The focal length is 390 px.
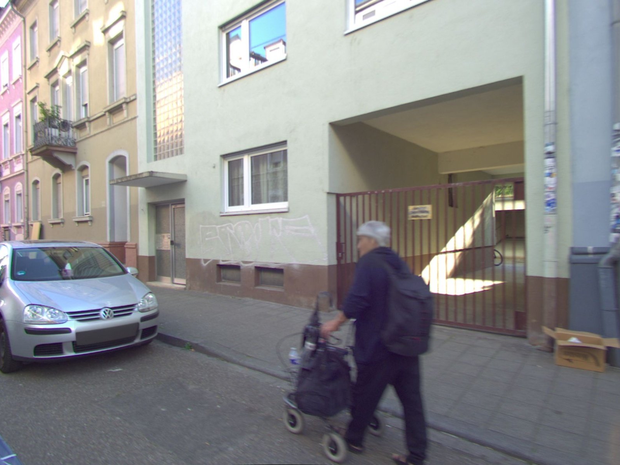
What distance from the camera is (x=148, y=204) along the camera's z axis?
403 inches

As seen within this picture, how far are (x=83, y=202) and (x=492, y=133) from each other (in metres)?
12.9

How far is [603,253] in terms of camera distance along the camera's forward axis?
4369 millimetres

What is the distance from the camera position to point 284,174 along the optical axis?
25.3 feet

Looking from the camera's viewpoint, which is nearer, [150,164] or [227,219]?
[227,219]

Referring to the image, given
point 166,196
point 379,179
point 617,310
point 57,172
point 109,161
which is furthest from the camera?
point 57,172

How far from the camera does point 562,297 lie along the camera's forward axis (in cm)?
451

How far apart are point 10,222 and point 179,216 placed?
14704 mm

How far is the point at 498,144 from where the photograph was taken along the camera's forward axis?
9730 mm

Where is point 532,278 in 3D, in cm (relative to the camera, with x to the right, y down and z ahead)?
(273, 55, 497)

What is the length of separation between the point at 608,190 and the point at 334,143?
146 inches

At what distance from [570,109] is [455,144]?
17.5 ft

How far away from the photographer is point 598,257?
437 centimetres

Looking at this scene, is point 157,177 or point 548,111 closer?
point 548,111

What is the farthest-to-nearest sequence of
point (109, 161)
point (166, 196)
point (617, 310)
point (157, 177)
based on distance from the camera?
point (109, 161) > point (166, 196) > point (157, 177) > point (617, 310)

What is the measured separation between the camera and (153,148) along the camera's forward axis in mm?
10246

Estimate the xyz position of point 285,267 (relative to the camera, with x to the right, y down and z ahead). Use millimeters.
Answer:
(-471, 638, 7133)

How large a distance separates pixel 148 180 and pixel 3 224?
16.1 metres

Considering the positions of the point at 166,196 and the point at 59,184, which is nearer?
the point at 166,196

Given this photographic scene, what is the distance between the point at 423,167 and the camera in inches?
383

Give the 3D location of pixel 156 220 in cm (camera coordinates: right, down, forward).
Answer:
(-421, -32, 1033)

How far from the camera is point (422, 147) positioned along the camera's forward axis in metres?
9.72

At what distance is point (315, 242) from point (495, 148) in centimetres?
577
